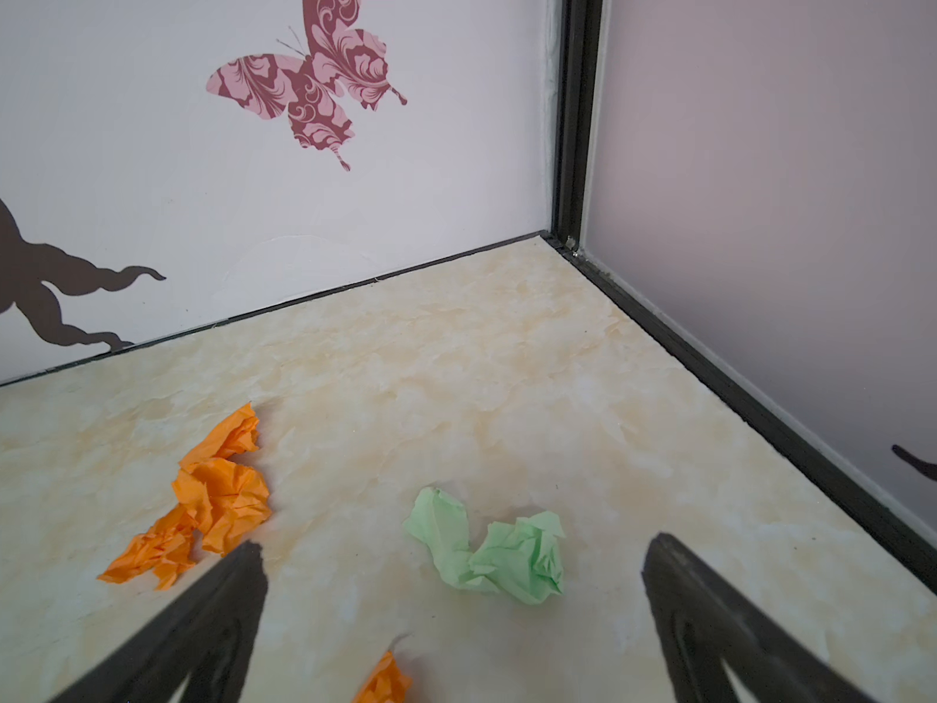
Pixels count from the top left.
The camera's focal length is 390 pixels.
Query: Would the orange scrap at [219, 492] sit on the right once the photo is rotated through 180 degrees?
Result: yes
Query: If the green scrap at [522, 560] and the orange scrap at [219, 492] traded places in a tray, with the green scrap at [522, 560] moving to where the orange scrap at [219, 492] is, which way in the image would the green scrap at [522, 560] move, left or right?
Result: left
